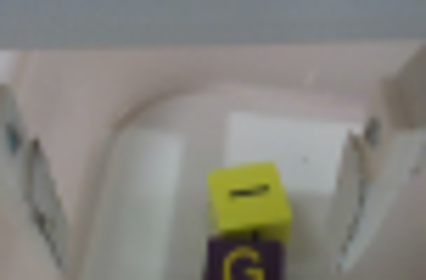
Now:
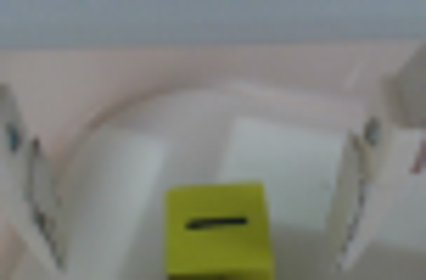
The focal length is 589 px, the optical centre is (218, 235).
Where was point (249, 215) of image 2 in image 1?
[270, 184]
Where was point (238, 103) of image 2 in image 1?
[230, 99]
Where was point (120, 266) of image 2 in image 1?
[168, 231]
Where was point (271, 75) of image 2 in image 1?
[252, 75]
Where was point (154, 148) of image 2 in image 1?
[173, 140]
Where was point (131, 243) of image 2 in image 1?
[173, 214]
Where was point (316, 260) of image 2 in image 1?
[309, 212]
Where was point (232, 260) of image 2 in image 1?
[265, 216]
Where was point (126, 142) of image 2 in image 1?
[150, 137]
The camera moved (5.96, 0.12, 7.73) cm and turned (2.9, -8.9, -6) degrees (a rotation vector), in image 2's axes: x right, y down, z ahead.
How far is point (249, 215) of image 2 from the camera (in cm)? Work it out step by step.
Same point in image 1: (270, 184)
Lens distortion: small
With the camera's turn undone = (270, 184) rotated by (-2.9, 8.9, 6) degrees = (367, 224)
Disparity in x = 367 - 249 = 118 px
Pixels from centre = 367 - 218 = 149 px
Depth = (focal length * move right - pixels from centre * move ahead) / disparity = (589 * 5.96 - 149 * 7.73) / 118 = (3510.44 - 1151.77) / 118 = 2358.67 / 118 = 20.0 cm
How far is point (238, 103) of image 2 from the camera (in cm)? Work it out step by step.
Same point in image 1: (230, 99)
Lens distortion: small
With the camera's turn undone = (230, 99) rotated by (-2.9, 8.9, 6) degrees = (335, 135)
Disparity in x = 335 - 238 = 97 px
Pixels from centre = 335 - 218 = 117 px
Depth = (focal length * move right - pixels from centre * move ahead) / disparity = (589 * 5.96 - 117 * 7.73) / 97 = (3510.44 - 904.41) / 97 = 2606.03 / 97 = 26.9 cm
